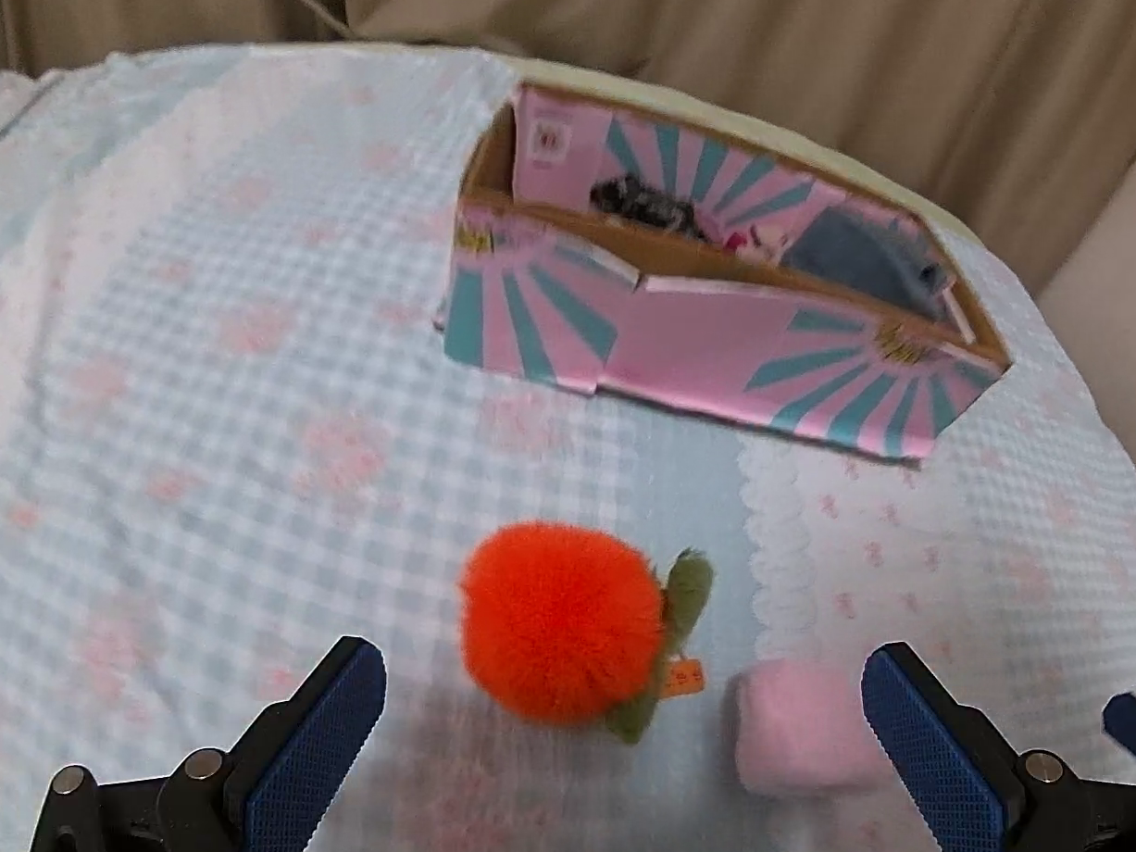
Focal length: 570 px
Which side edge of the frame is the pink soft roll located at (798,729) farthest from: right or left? left
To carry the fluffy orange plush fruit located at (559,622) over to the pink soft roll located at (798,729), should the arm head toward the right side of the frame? yes
